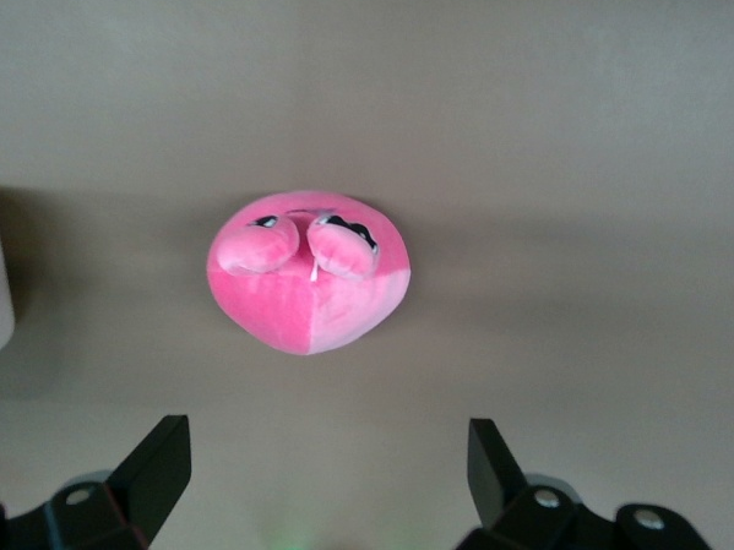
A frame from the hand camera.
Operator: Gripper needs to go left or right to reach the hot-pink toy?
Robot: left
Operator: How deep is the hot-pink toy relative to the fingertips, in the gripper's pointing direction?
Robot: 0.205 metres
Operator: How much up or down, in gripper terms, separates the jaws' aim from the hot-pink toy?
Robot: up: 0.026 metres
